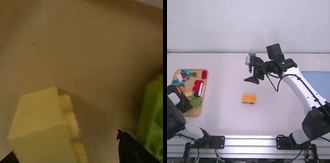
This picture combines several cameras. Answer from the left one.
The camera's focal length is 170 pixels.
Q1. Identify whether the end effector should move up or down in the wrist image to point at the pale yellow brick at <42, 119>.
(A) down
(B) up
A1. (B)

Q2. Estimate the camera's range to the pale yellow brick at <42, 119>.
(A) 0.031 m
(B) 0.016 m
(C) 0.114 m
(D) 0.059 m
A2. (D)

Q3. Left or right: where is the pale yellow brick at <42, 119> relative to the jaws?
(A) right
(B) left
A3. (B)

